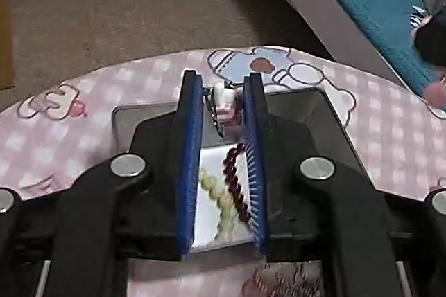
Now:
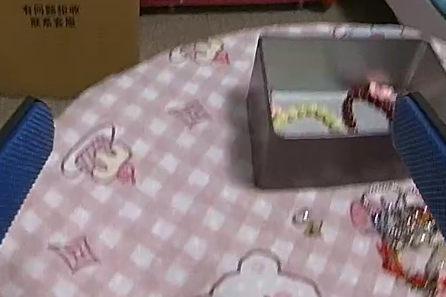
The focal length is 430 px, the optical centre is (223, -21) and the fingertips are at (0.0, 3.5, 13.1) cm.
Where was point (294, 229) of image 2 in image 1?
out of view
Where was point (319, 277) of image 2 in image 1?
out of view
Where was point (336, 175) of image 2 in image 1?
[222, 256]
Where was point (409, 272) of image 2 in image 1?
out of view
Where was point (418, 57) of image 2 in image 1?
[311, 106]
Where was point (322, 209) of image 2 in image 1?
[210, 296]
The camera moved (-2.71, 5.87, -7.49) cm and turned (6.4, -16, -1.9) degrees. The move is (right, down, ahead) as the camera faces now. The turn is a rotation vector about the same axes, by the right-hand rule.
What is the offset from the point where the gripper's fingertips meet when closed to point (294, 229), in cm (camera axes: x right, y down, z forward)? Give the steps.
Same point in image 1: out of view, so can't triangulate
Depth ≈ 24.3 cm
Right of the camera ≈ 4.6 cm
Down from the camera ≈ 16.3 cm
Offset = (right, down, depth) - fingertips = (4.6, 16.3, 24.3) - (0.0, 3.5, 13.1) = (4.6, 12.8, 11.2) cm
Is that point where the fingertips would close? no
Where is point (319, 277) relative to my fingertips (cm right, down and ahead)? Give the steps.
Same point in image 1: out of view, so can't triangulate
Depth ≈ 21.2 cm
Right of the camera ≈ 5.9 cm
Down from the camera ≈ 18.4 cm
Offset = (right, down, depth) - fingertips = (5.9, 18.4, 21.2) - (0.0, 3.5, 13.1) = (5.9, 14.9, 8.1) cm
Is that point where the fingertips would close? no
